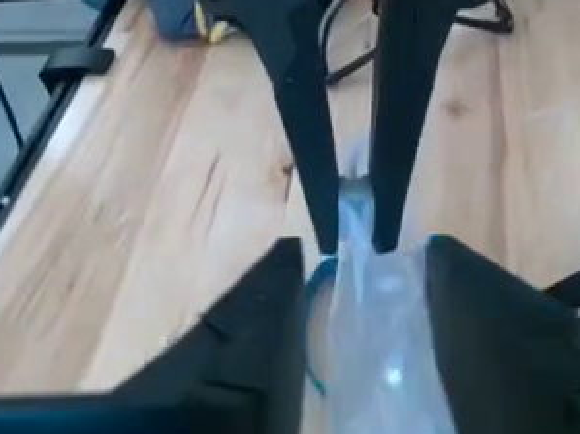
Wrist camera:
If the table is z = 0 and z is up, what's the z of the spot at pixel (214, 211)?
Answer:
0.0in.
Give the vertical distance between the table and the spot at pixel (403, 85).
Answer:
8.1in.
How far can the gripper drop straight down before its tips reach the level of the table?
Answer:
7.8in.
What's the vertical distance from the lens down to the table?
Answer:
11.5in.
